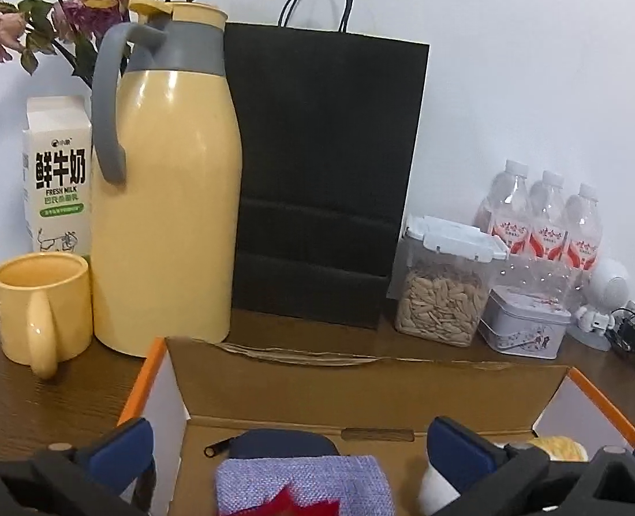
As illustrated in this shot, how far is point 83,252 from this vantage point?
1.443ft

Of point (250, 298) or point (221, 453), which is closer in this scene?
point (221, 453)

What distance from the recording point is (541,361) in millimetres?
481

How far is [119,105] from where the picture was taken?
0.308 m

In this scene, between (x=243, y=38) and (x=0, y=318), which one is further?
(x=243, y=38)

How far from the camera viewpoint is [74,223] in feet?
1.390

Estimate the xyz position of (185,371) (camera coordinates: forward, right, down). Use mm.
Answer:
(272, -89, 75)

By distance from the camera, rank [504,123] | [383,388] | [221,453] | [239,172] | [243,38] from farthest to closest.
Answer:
[504,123] → [243,38] → [239,172] → [383,388] → [221,453]

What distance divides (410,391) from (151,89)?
305 millimetres

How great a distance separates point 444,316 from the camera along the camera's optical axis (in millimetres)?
473

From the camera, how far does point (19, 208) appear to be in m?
0.579

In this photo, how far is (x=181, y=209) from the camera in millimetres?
334

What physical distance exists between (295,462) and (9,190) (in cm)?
64.6

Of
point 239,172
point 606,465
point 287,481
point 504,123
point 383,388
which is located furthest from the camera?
point 504,123

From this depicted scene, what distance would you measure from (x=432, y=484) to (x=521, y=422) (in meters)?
0.156

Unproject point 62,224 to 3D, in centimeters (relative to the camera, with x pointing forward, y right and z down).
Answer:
(41.4, -27.7, -4.5)

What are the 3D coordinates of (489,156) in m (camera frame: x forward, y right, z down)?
(0.550, 0.236, -0.145)

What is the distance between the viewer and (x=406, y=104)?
1.400 feet

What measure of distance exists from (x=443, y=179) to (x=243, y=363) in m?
0.404

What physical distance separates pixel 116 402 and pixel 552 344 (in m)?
0.492

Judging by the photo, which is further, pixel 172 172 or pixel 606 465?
pixel 172 172

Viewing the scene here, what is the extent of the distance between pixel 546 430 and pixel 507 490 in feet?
0.996

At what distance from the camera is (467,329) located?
0.473 m
